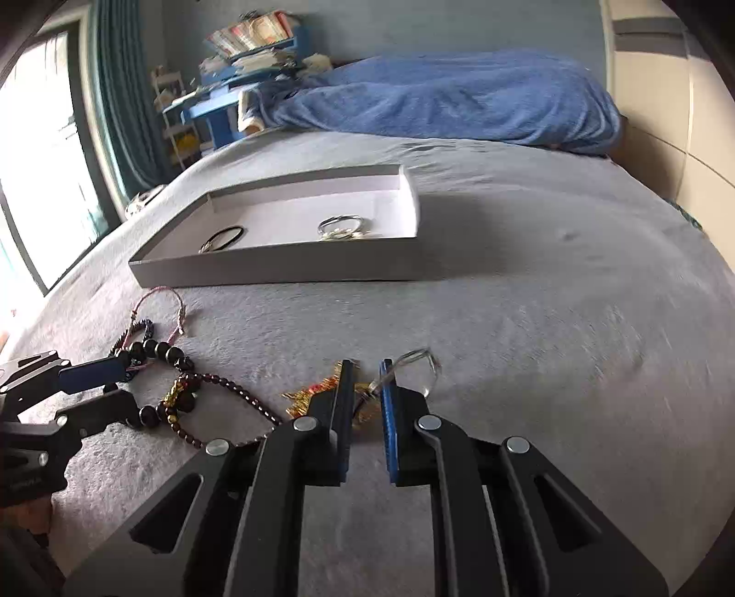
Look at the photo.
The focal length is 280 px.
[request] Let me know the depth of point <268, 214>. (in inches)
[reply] 13.2
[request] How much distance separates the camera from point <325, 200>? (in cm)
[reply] 34.3
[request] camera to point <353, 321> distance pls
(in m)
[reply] 0.187
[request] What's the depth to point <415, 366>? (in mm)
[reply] 156
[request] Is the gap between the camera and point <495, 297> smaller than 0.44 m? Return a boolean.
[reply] True
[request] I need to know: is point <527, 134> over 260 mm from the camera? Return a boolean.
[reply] True
